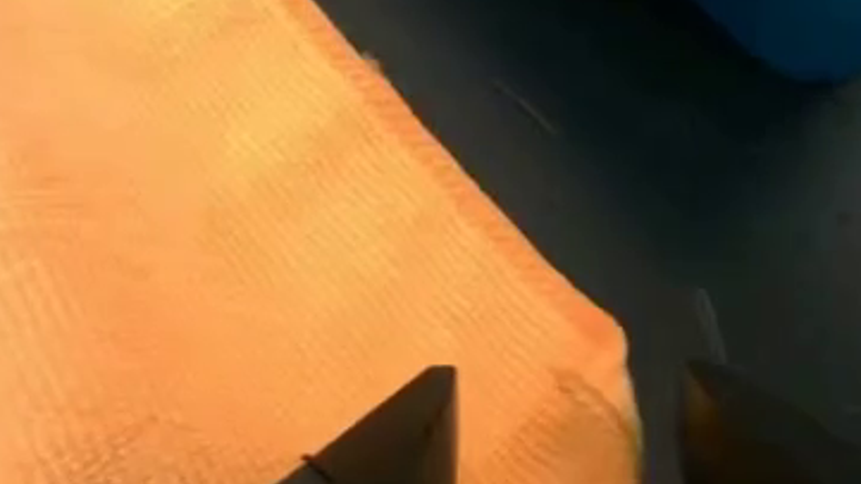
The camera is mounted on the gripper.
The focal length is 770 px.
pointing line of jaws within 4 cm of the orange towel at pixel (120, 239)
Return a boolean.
False
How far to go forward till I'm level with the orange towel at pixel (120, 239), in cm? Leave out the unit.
3
